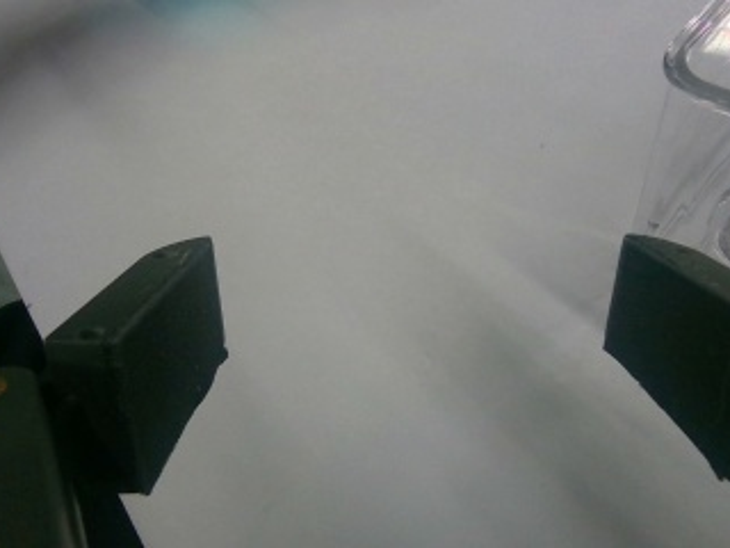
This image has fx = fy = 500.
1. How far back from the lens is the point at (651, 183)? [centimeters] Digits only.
15.6
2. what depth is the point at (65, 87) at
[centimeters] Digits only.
30.2
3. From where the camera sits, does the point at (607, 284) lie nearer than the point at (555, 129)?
yes
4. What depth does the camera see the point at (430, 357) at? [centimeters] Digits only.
15.3
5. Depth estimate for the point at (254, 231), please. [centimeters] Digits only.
20.0
